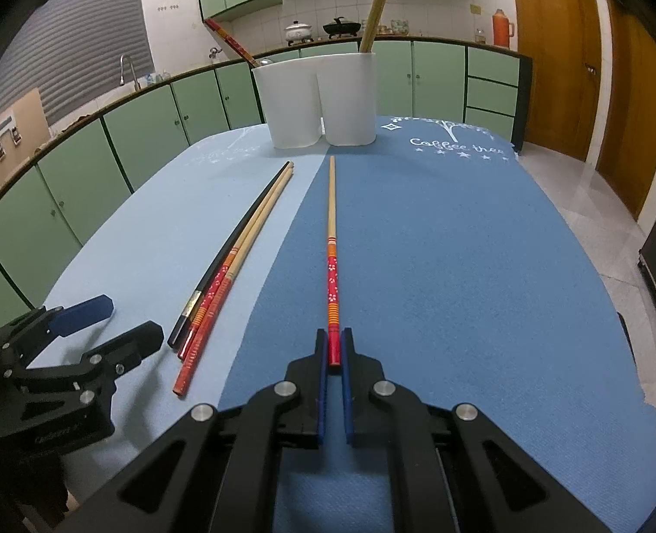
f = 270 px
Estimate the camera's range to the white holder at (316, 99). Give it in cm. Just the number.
28.2
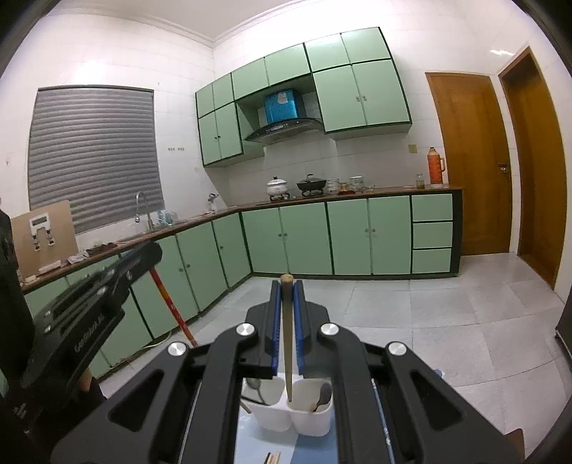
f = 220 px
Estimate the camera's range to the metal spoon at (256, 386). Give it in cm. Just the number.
31.9
